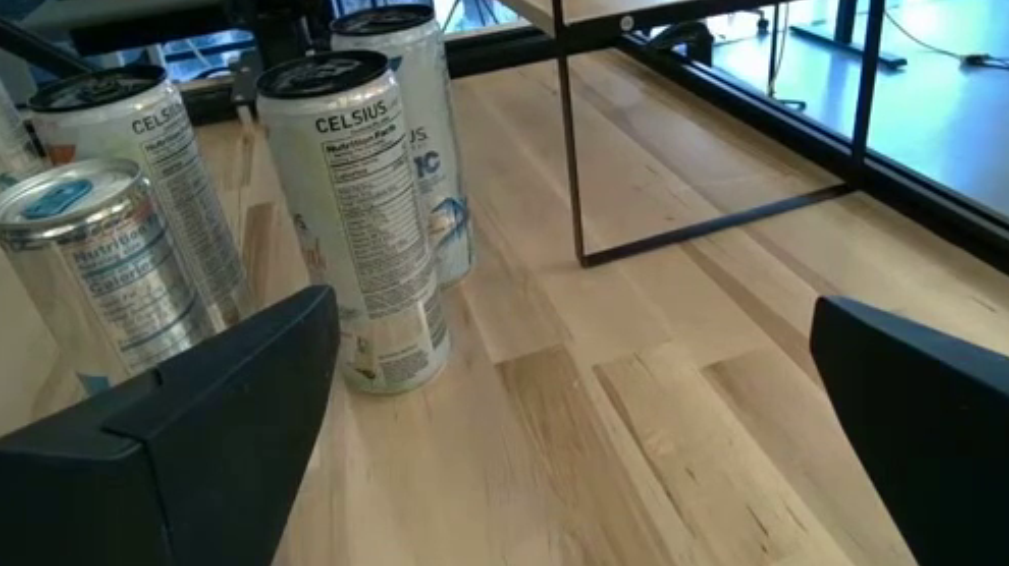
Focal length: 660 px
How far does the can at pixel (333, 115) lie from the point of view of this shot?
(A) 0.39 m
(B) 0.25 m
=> (B) 0.25 m
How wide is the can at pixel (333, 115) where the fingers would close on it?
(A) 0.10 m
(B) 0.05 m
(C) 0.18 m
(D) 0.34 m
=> (B) 0.05 m
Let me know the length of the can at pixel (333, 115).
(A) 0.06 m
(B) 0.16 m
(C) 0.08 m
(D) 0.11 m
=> (B) 0.16 m
